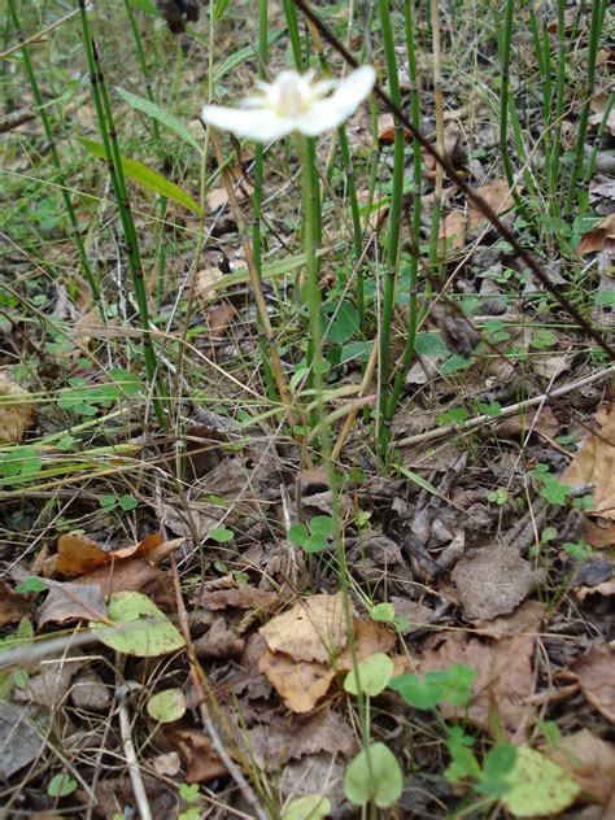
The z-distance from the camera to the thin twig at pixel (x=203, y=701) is 30.0 cm.
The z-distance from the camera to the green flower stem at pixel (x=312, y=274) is 24.6 cm.
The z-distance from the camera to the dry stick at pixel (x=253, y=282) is 34.9 cm.
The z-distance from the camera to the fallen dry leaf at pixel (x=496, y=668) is 29.4 cm.
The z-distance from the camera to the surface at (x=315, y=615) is 31.9 cm.
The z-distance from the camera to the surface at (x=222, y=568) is 34.1 cm.
